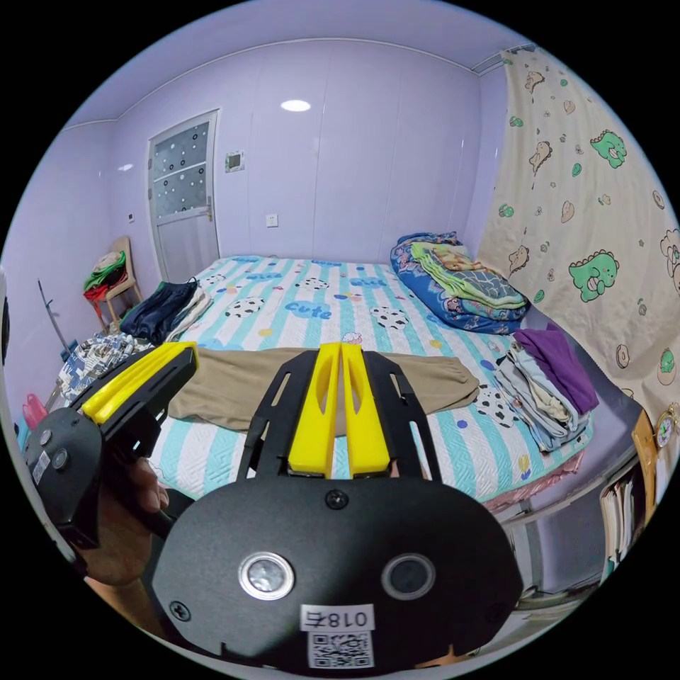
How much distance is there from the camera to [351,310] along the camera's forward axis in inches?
35.90

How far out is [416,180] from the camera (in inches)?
46.14

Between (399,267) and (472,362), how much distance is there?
0.899 metres

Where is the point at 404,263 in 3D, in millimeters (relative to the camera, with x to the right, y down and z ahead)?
(438, -584, 1303)

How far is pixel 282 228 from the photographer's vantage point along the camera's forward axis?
1.427 m

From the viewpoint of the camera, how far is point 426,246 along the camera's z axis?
4.163 ft

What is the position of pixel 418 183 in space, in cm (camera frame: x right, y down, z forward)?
(59.2, -125.9, 118.5)

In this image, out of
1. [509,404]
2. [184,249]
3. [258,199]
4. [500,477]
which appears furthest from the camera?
[184,249]

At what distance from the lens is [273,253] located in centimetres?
155.5

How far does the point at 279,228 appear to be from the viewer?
4.675ft

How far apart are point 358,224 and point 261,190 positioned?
843 mm

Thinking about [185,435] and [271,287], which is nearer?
[185,435]

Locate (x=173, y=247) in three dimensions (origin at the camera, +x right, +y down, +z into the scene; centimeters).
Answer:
(-170.9, -99.5, 144.3)

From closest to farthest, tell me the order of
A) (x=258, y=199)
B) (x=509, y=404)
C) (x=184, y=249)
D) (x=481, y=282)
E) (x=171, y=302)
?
(x=509, y=404), (x=171, y=302), (x=481, y=282), (x=258, y=199), (x=184, y=249)

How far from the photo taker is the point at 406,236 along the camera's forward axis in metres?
1.437

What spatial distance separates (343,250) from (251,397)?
4.682 feet

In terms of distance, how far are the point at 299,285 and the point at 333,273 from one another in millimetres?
338

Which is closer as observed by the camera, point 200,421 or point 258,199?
point 200,421

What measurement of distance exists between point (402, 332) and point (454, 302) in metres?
0.294

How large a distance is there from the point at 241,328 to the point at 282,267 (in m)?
0.819

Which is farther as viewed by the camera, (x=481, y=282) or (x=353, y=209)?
(x=353, y=209)

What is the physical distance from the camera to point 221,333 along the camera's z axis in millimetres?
702

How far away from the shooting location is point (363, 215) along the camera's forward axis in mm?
1370
